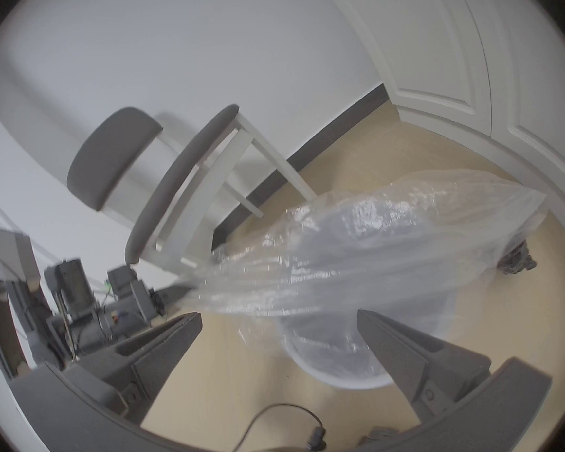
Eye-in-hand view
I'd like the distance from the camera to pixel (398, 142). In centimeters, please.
51.7
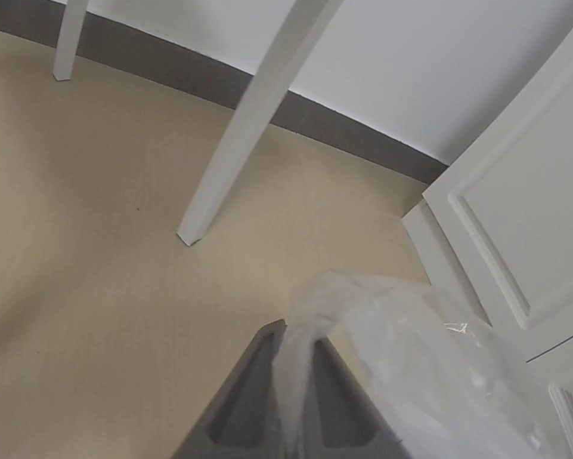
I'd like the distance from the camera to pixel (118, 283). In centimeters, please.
31.6
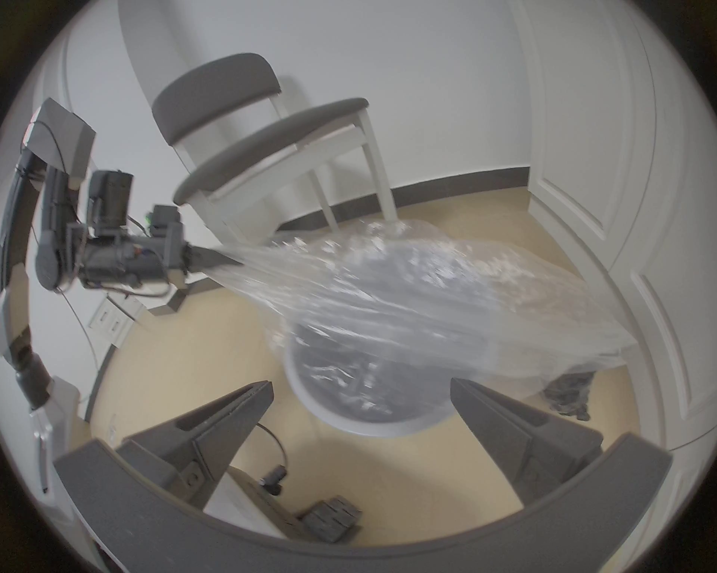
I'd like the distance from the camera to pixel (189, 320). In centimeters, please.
82.6
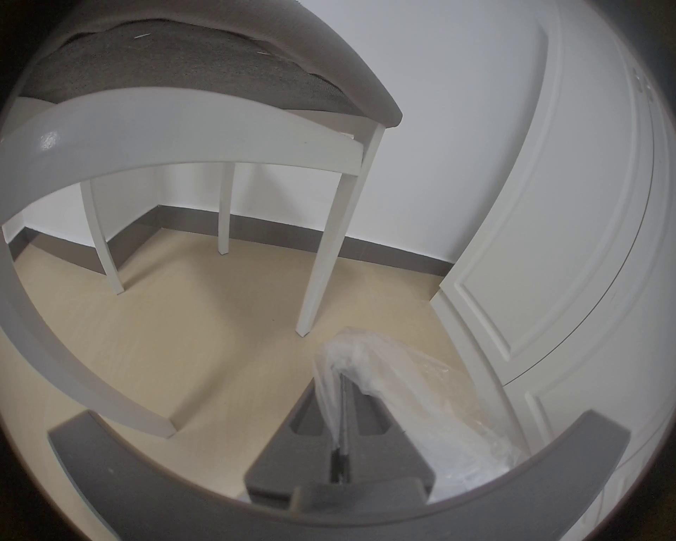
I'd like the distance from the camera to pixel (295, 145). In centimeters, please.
11.7
